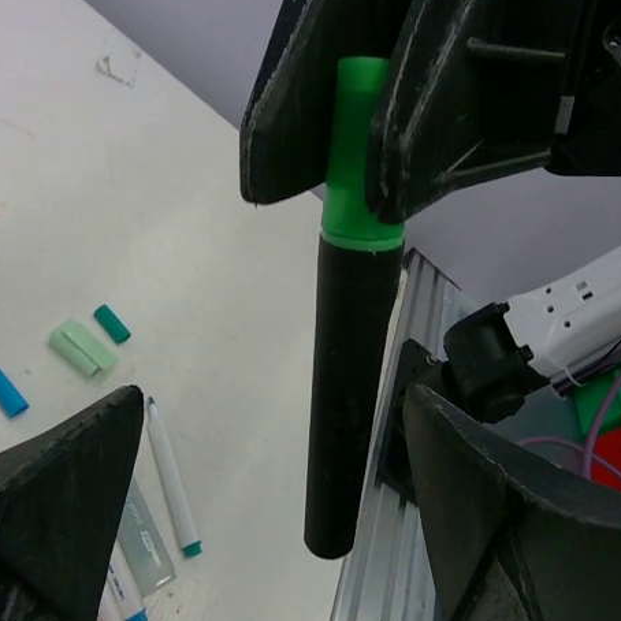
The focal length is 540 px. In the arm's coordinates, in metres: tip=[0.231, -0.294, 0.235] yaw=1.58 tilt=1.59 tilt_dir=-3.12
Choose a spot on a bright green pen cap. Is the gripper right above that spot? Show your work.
Bright green pen cap: at (354, 149)
Spot straight below the gripper: (58, 589)
Gap right in the picture ≈ -0.030 m (as if seen from straight overhead; perspective puts the point's pixel right of the landing spot)
Gap up in the picture ≈ -0.003 m
Picture right, in the arm's axes = (cos(yaw), sin(yaw)) = (cos(1.58), sin(1.58)) = (-0.009, 1.000)
Picture up, in the arm's axes = (-sin(yaw), cos(yaw)) = (-1.000, -0.009)
Move = gap right * picture right + gap up * picture up = -0.030 * (-0.009, 1.000) + (-0.003) * (-1.000, -0.009) = (0.003, -0.030) m
Goal = tip + move = (0.231, -0.294) + (0.003, -0.030) = (0.234, -0.324) m
Distance to move = sqrt(0.003^2 + (-0.030)^2) = 0.030 m
Lined up (within 0.02 m)? 0.030 >= 0.02, so no
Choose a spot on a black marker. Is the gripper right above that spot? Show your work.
Black marker: at (349, 382)
Spot straight below the gripper: (58, 589)
Gap right in the picture ≈ -0.006 m (as if seen from straight overhead; perspective puts the point's pixel right of the landing spot)
Gap up in the picture ≈ -0.021 m (as if seen from straight overhead; perspective puts the point's pixel above the landing spot)
Picture right, in the arm's axes = (cos(yaw), sin(yaw)) = (cos(1.58), sin(1.58)) = (-0.009, 1.000)
Picture up, in the arm's axes = (-sin(yaw), cos(yaw)) = (-1.000, -0.009)
Move = gap right * picture right + gap up * picture up = -0.006 * (-0.009, 1.000) + (-0.021) * (-1.000, -0.009) = (0.021, -0.006) m
Goal = tip + move = (0.231, -0.294) + (0.021, -0.006) = (0.252, -0.300) m
Distance to move = sqrt(0.021^2 + (-0.006)^2) = 0.022 m
Lined up (within 0.02 m)? 0.022 >= 0.02, so no
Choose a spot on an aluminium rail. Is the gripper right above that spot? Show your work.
Aluminium rail: at (376, 546)
Spot straight below the gripper: (58, 589)
Gap right in the picture ≈ 0.234 m
Gap up in the picture ≈ 0.068 m
Picture right, in the arm's axes = (cos(yaw), sin(yaw)) = (cos(1.58), sin(1.58)) = (-0.009, 1.000)
Picture up, in the arm's axes = (-sin(yaw), cos(yaw)) = (-1.000, -0.009)
Move = gap right * picture right + gap up * picture up = 0.234 * (-0.009, 1.000) + 0.068 * (-1.000, -0.009) = (-0.070, 0.233) m
Goal = tip + move = (0.231, -0.294) + (-0.070, 0.233) = (0.161, -0.061) m
Distance to move = sqrt((-0.070)^2 + 0.233^2) = 0.243 m
Lined up (within 0.02 m)? 0.243 >= 0.02, so no
